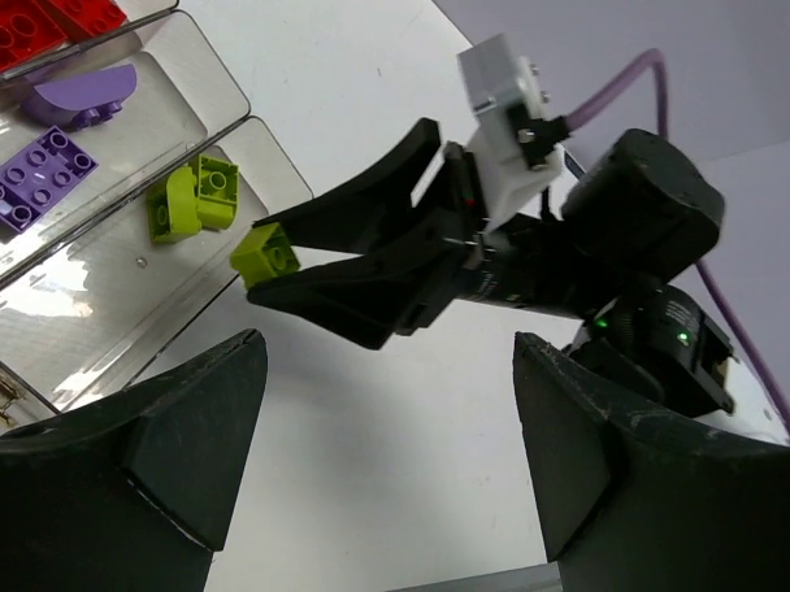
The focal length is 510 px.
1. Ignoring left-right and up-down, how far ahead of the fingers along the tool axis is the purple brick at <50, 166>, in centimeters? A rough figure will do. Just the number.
16
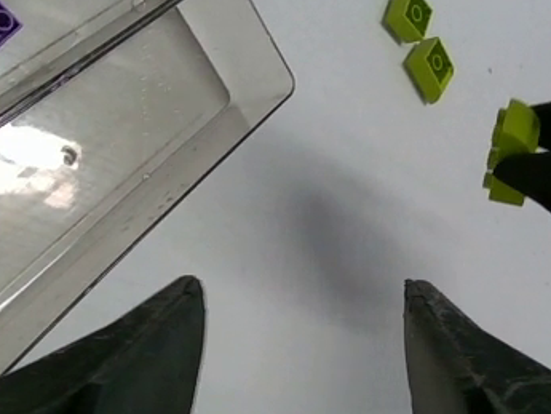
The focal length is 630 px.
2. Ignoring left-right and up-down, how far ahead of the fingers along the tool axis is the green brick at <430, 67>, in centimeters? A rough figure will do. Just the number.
36
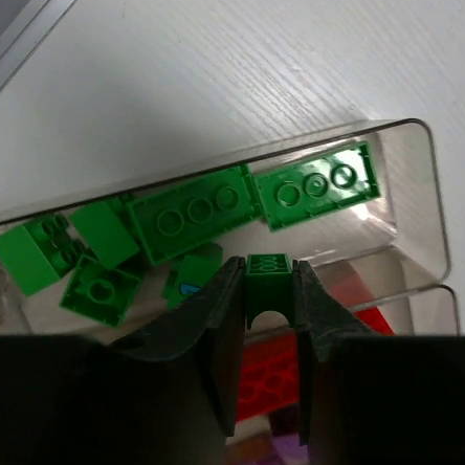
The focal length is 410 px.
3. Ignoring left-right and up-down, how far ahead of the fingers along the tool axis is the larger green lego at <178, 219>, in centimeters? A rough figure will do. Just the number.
5
